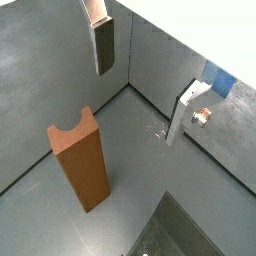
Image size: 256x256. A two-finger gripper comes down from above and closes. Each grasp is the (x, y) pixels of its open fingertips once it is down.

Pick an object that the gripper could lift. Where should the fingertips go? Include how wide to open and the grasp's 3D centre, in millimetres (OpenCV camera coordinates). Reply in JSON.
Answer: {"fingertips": [[48, 170], [108, 133]], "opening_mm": 79, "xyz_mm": [-57, 21, 198]}

